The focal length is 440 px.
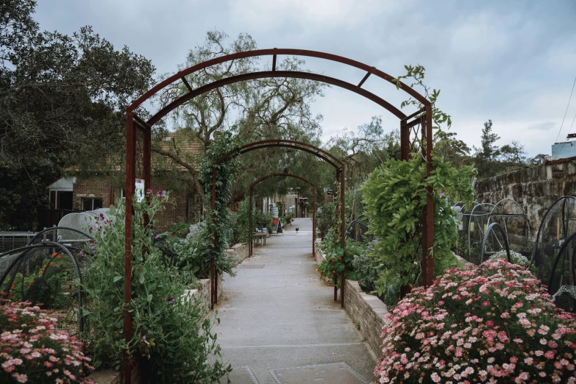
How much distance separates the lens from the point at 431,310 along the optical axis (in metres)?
3.00

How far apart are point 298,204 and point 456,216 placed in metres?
60.1

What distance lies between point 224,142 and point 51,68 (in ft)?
13.8

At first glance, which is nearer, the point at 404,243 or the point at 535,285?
the point at 535,285

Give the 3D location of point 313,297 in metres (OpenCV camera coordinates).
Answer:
(0.46, 1.94, 8.13)

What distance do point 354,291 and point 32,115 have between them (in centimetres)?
661

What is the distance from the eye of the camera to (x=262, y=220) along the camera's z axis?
20.8 metres

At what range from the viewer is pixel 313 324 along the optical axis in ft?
20.4

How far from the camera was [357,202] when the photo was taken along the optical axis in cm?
1516

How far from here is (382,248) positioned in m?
4.13

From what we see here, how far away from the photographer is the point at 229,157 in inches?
293

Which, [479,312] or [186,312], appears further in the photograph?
[186,312]

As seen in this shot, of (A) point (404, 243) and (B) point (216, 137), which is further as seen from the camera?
(B) point (216, 137)

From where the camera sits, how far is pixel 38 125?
27.8 ft

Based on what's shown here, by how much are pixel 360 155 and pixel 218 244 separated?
10.8 metres

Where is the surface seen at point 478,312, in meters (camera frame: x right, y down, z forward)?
(1.14, 0.72, 2.65)

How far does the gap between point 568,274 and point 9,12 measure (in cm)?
1017

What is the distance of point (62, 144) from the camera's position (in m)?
9.72

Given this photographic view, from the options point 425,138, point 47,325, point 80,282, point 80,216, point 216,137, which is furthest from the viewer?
point 80,216

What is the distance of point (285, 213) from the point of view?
3931 centimetres

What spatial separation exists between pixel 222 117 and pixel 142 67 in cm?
503

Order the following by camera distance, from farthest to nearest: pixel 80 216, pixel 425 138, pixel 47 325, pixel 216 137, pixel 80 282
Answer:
pixel 80 216, pixel 216 137, pixel 425 138, pixel 80 282, pixel 47 325

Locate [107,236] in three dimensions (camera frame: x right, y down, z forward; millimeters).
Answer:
(-1388, 341, 3400)
